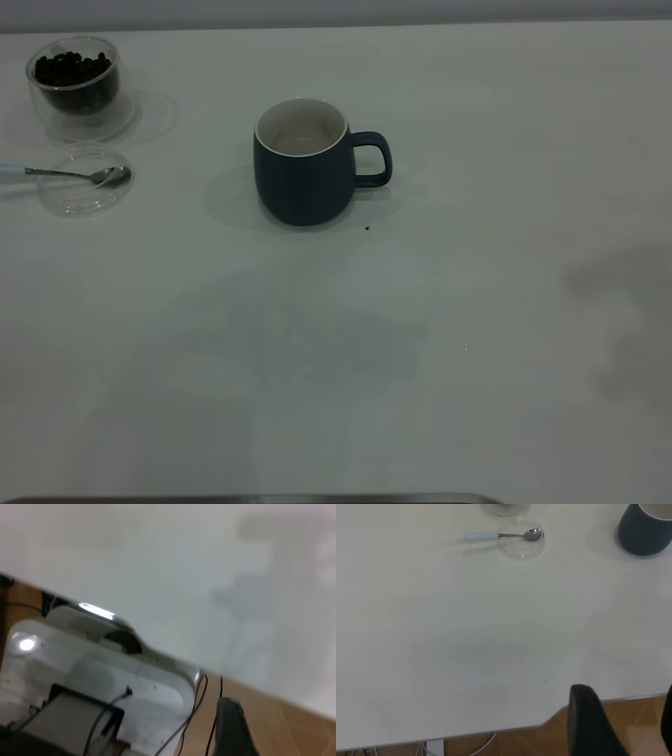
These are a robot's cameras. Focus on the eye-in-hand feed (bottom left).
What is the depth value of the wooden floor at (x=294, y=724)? 111.6 cm
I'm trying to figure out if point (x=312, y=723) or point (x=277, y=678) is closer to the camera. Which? point (x=277, y=678)
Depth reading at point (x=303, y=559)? 40.0 cm
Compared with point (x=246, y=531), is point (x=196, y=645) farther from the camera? yes
